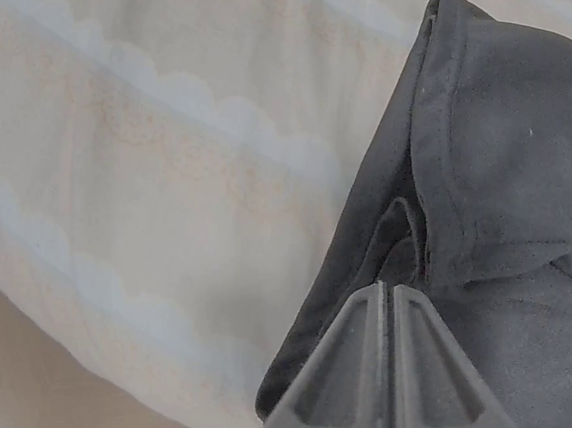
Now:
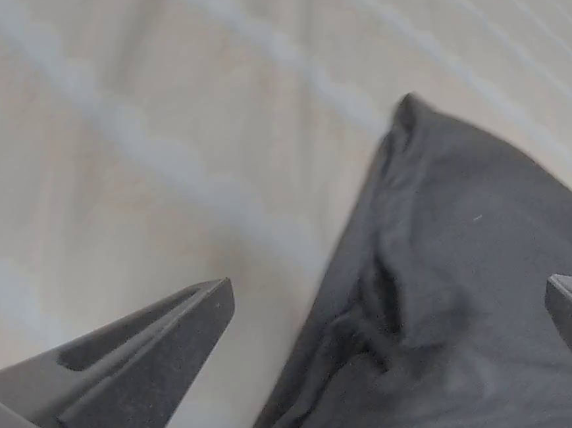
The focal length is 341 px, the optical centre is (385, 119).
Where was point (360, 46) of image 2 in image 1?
out of view
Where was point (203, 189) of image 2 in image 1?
[212, 118]
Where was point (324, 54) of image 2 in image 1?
out of view
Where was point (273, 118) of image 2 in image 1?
[282, 38]
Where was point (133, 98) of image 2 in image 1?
[141, 43]
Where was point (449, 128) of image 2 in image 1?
[487, 29]
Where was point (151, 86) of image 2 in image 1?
[157, 29]
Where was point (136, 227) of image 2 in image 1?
[149, 164]
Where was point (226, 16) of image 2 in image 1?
out of view
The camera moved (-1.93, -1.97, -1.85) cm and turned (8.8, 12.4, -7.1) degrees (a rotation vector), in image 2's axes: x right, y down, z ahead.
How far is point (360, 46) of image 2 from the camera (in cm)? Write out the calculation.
In image 1: out of view, so can't triangulate
Depth by eye: about 19.7 cm
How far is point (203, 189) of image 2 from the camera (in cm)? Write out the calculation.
In image 1: (212, 118)
Lens distortion: too large to triangulate
Depth by eye: about 12.2 cm
